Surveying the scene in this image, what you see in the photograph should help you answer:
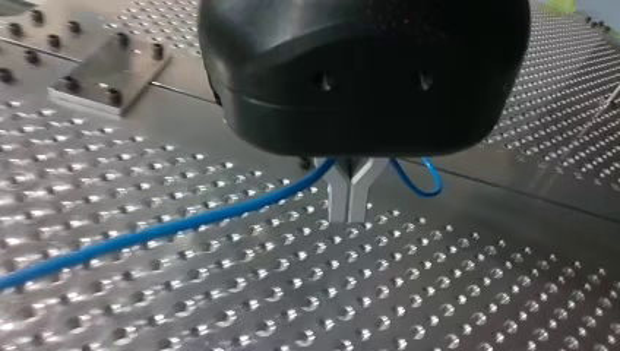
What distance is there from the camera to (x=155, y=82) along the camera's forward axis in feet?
1.129

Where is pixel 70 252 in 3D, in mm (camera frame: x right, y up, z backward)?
(-120, -31, -219)

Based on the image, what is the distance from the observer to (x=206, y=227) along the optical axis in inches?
10.00

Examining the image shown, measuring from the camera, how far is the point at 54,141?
0.271 m

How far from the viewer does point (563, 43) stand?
0.758m

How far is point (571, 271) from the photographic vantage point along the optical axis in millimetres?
315

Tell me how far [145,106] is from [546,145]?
14.84 inches

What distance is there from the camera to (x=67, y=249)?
8.64 inches

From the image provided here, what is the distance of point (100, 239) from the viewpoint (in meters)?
0.229

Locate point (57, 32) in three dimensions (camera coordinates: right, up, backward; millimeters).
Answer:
(-207, 126, -359)

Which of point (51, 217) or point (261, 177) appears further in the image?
point (261, 177)

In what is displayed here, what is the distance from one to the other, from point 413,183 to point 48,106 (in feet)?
0.849

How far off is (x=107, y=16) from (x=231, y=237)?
27.3 centimetres

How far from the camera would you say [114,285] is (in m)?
0.212

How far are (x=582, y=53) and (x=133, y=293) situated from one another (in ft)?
2.632

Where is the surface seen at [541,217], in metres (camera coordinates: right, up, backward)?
(0.179, -0.022, -0.353)

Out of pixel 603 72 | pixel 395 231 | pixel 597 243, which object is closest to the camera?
pixel 395 231

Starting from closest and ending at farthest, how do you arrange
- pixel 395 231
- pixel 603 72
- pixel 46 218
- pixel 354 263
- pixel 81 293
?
pixel 81 293 → pixel 46 218 → pixel 354 263 → pixel 395 231 → pixel 603 72

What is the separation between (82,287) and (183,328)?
5.1cm

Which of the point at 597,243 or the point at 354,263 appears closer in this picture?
the point at 354,263

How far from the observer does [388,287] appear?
0.257 metres

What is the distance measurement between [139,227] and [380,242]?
0.479 ft

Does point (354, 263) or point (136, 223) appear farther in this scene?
point (354, 263)
